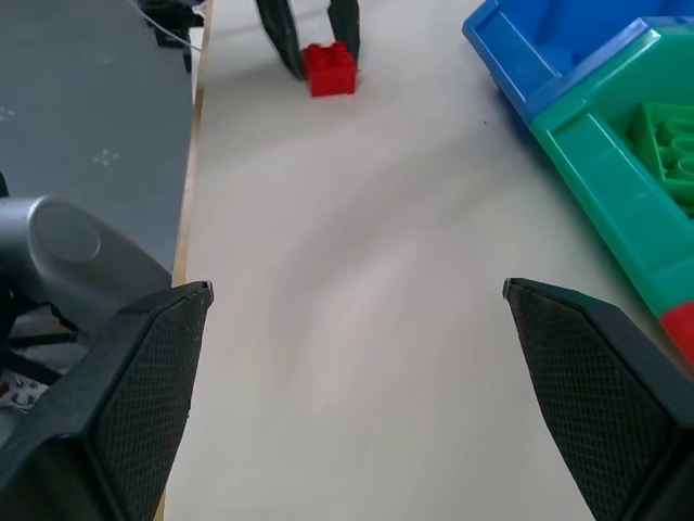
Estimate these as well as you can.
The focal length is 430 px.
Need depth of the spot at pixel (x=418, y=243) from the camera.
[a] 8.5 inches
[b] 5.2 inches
[a]
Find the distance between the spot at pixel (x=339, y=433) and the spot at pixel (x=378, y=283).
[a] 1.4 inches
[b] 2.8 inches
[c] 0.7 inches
[b]
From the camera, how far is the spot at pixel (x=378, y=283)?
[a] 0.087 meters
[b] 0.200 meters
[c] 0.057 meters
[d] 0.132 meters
[b]
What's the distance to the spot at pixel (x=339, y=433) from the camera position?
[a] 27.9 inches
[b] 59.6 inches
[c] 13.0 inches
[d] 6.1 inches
[d]
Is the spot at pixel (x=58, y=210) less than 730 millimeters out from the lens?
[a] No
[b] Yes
[b]
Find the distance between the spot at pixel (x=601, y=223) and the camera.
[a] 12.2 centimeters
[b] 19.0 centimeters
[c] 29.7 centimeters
[b]
